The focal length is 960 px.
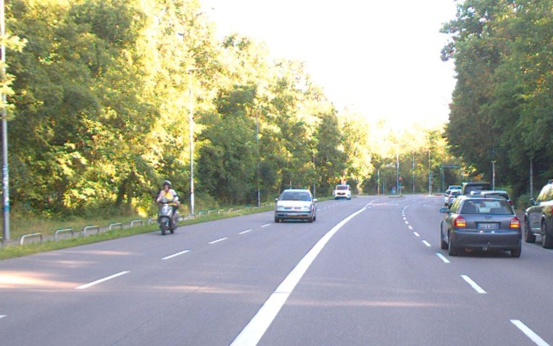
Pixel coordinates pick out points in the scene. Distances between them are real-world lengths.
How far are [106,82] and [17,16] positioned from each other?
10086 millimetres

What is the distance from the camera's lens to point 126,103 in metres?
44.8

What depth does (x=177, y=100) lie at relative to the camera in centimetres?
6278

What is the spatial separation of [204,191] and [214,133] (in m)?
4.47

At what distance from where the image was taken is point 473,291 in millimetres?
14209

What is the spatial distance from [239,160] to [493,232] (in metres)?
56.2

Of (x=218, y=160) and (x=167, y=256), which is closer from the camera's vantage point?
(x=167, y=256)

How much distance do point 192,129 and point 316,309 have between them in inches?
1938

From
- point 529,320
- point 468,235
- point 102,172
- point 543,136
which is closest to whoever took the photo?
point 529,320

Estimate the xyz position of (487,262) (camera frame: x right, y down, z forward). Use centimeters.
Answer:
(449, 181, 2019)

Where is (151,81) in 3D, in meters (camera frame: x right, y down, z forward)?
(-6.41, -4.49, 50.91)

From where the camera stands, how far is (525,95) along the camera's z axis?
49.2 meters

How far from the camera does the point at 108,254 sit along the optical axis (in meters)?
21.8

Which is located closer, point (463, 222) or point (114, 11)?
point (463, 222)

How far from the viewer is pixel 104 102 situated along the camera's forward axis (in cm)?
4473

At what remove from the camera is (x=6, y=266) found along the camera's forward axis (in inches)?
731

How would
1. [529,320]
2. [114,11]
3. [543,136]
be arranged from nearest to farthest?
[529,320] → [543,136] → [114,11]

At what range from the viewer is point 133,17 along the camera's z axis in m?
49.6

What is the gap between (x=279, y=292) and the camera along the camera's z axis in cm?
1399

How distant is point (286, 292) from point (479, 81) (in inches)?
2130

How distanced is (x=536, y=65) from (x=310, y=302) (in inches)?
1385

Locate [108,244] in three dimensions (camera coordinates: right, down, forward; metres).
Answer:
(-4.31, 1.77, 25.45)

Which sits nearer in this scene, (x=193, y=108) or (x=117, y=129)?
(x=117, y=129)
